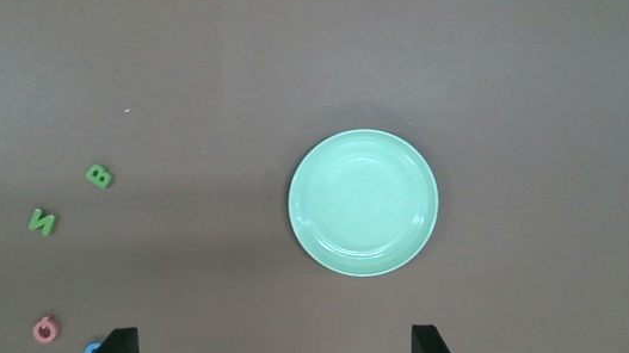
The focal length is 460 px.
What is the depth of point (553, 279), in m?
0.645
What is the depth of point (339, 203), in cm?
63.6
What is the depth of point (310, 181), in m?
0.633
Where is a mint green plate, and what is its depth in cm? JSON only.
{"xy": [363, 205], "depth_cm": 63.6}
